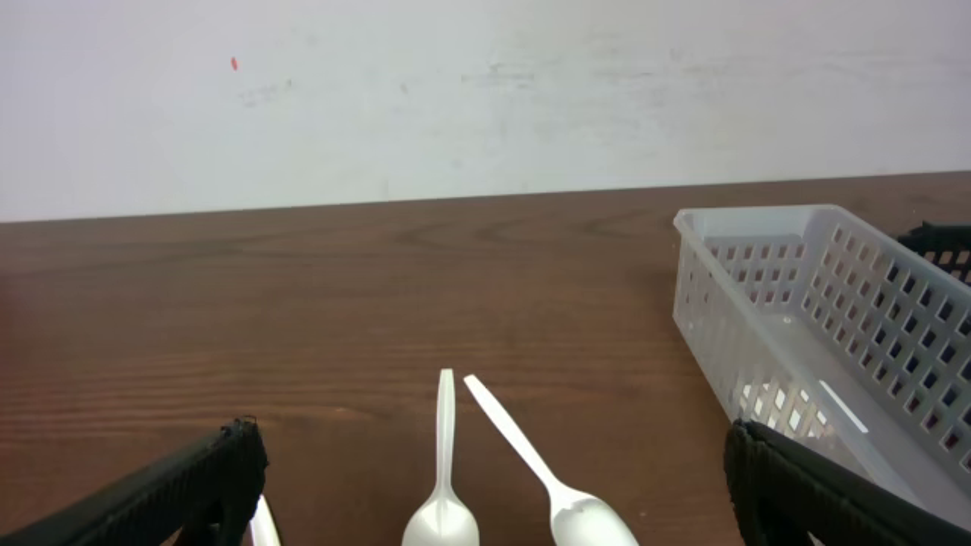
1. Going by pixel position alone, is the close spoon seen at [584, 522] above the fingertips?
No.
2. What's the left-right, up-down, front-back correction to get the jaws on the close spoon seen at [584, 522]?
4.8cm right, 14.9cm down, 9.6cm forward.
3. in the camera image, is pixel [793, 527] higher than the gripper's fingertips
No.
